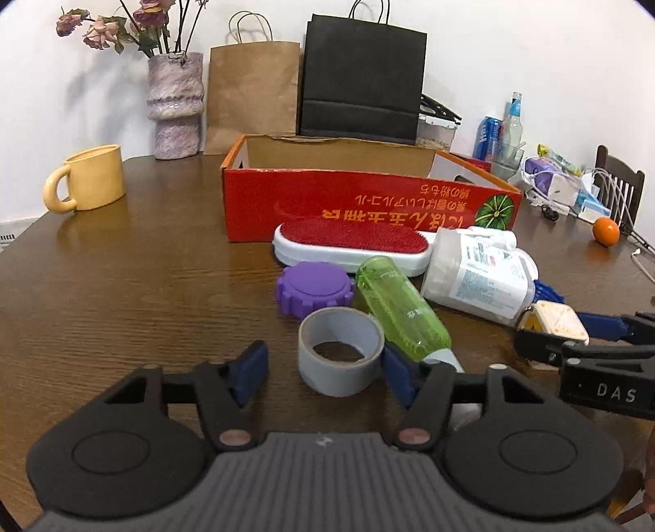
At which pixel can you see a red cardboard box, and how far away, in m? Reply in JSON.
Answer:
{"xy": [369, 205], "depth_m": 0.278}

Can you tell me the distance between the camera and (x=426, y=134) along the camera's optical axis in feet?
2.057

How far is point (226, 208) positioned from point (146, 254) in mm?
89

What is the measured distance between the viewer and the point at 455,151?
2.478 ft

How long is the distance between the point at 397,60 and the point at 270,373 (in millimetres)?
643

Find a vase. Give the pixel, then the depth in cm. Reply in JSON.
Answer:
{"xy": [176, 107], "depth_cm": 50.5}

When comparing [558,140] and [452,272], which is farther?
[558,140]

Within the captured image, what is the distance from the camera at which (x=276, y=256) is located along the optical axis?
0.244 metres

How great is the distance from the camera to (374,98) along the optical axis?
560mm

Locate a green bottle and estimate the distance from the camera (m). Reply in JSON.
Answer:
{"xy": [401, 311], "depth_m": 0.174}

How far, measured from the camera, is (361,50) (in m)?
0.502

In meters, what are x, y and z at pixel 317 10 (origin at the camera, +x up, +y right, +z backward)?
(0.611, -0.022, -0.513)

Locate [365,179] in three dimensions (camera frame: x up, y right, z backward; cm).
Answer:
(8.4, 3.5, -26.2)

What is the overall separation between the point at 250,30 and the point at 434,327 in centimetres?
73.2

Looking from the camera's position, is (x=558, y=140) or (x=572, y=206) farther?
(x=558, y=140)

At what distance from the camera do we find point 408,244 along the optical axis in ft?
0.797

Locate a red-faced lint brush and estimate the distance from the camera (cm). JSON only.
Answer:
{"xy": [352, 242], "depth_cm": 23.7}

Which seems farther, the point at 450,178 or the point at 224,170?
the point at 450,178

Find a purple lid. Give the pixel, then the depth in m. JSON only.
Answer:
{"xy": [313, 289], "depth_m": 0.199}

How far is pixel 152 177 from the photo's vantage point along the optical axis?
1.509 feet

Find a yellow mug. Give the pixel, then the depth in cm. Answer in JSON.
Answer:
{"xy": [92, 178], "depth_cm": 31.5}

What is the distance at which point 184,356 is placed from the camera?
0.532 feet

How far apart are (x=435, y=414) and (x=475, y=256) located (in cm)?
16.7
